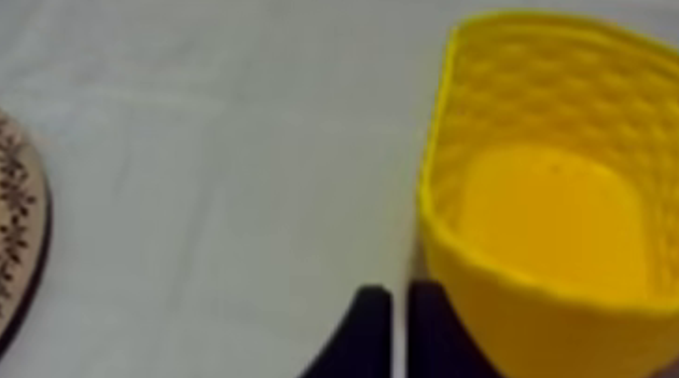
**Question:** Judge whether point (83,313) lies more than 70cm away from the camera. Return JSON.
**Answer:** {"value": false}

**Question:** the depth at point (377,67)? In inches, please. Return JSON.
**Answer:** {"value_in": 21.7}

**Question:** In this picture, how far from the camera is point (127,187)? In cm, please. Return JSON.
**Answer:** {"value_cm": 45.2}

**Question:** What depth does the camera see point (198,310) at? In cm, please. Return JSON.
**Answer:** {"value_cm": 39.5}

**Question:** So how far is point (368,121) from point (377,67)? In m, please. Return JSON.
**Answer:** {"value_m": 0.062}

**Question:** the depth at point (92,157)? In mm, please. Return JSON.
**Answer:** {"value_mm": 470}

